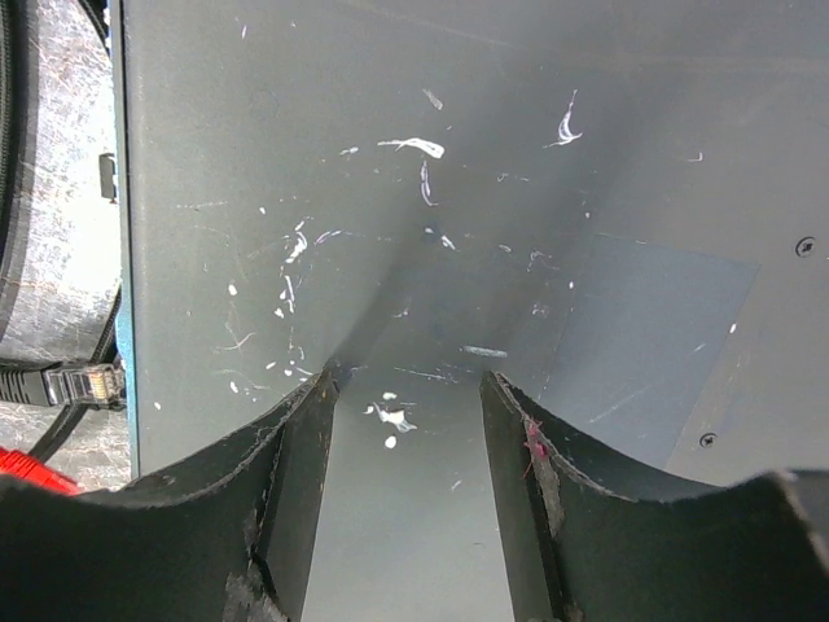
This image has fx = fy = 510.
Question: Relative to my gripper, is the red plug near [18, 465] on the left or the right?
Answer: Left.

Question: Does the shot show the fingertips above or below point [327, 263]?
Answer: Below.

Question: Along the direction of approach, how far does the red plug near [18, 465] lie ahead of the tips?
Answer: 0.005 meters.

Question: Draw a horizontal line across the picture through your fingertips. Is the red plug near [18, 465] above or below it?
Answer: Below.

